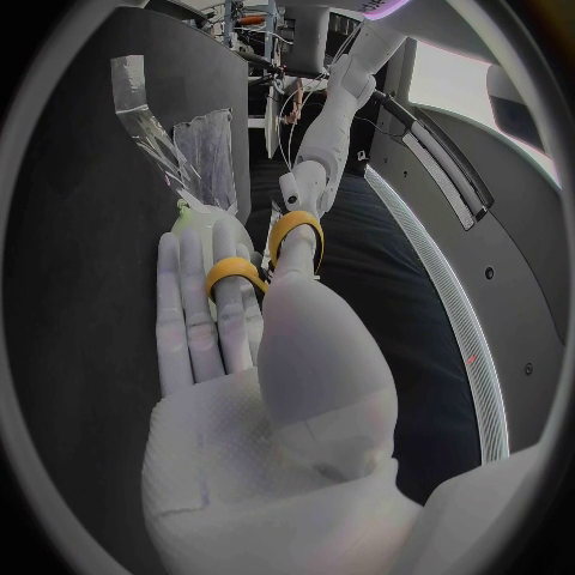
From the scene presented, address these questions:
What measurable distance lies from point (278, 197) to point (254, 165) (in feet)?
3.237

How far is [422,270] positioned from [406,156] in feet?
3.819

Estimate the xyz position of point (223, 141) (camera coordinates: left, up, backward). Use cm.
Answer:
(17.8, 34.5, -38.7)

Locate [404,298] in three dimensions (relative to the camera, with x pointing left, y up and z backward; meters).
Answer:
(-0.971, -0.080, -1.080)

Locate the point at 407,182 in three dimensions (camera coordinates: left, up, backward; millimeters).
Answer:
(-1485, 992, -1430)

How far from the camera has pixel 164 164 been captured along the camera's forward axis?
0.162 meters

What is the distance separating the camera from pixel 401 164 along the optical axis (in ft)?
4.895

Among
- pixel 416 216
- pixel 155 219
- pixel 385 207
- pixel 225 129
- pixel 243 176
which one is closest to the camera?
pixel 155 219

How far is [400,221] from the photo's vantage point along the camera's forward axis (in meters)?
1.600

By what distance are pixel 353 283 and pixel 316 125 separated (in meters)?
0.976

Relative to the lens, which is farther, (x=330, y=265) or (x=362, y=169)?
(x=362, y=169)

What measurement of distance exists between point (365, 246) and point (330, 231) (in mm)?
357

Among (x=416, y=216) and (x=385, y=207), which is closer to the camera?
(x=416, y=216)

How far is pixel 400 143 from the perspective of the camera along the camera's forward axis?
1440 millimetres

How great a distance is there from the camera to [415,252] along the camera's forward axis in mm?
1399

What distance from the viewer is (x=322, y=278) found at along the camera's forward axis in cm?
110.0

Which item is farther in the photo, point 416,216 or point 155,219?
point 416,216

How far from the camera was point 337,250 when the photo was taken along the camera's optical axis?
4.205 ft

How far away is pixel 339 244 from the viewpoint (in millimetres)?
1324

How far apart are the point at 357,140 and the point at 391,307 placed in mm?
2307

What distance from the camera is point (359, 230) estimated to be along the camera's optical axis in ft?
4.868

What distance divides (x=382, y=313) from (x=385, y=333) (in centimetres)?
13.0

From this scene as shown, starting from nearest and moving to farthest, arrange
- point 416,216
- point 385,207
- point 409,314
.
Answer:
1. point 409,314
2. point 416,216
3. point 385,207
